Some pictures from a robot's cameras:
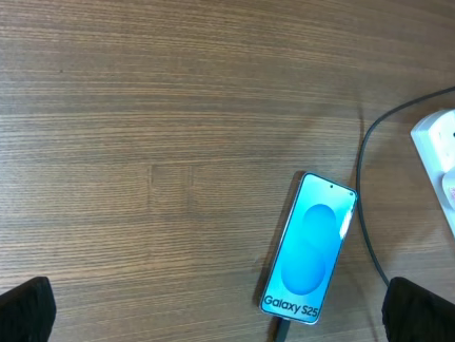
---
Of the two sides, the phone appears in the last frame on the right.
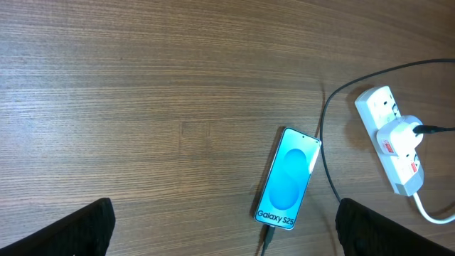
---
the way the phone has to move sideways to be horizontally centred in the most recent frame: left.
